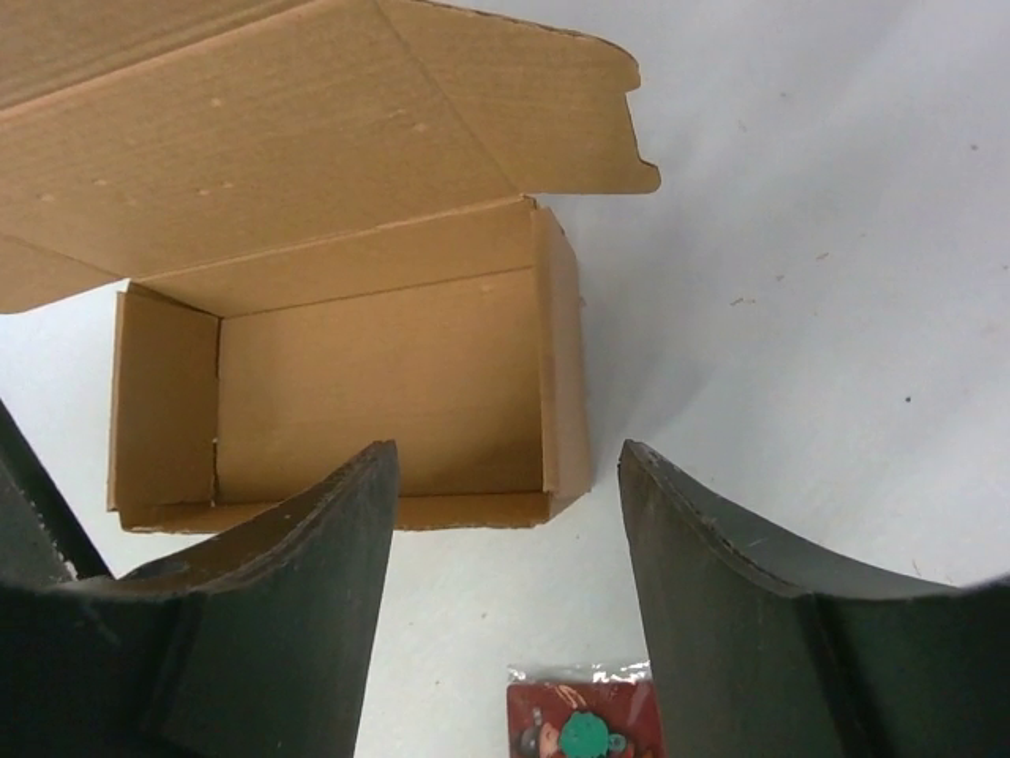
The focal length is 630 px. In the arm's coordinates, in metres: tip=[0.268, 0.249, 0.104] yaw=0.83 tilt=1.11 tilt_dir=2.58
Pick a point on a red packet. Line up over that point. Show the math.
Red packet: at (591, 711)
Where the gripper would land: (556, 457)
Offset right in the image ≈ -0.002 m
Offset up in the image ≈ -0.088 m
Image right, in the arm's axes = (cos(yaw), sin(yaw)) = (cos(0.83), sin(0.83)) = (0.675, 0.738)
Image up, in the arm's axes = (-sin(yaw), cos(yaw)) = (-0.738, 0.675)
Move = offset right × image right + offset up × image up = -0.002 × (0.675, 0.738) + (-0.088) × (-0.738, 0.675) = (0.064, -0.061) m
Goal = tip + move = (0.268, 0.249) + (0.064, -0.061) = (0.332, 0.188) m
Distance to move = √(0.064² + (-0.061)²) = 0.088 m
Lined up before the move (within 0.02 m)? 0.088 ≥ 0.02, so no
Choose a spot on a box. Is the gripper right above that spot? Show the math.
Box: at (303, 177)
Where the gripper would land: (556, 457)
Offset right in the image ≈ -0.057 m
Offset up in the image ≈ 0.075 m
Image right, in the arm's axes = (cos(yaw), sin(yaw)) = (cos(0.83), sin(0.83)) = (0.675, 0.738)
Image up, in the arm's axes = (-sin(yaw), cos(yaw)) = (-0.738, 0.675)
Move = offset right × image right + offset up × image up = -0.057 × (0.675, 0.738) + 0.075 × (-0.738, 0.675) = (-0.094, 0.009) m
Goal = tip + move = (0.268, 0.249) + (-0.094, 0.009) = (0.174, 0.258) m
Distance to move = √((-0.094)² + 0.009²) = 0.094 m
Lined up (within 0.02 m)? 0.094 ≥ 0.02, so no
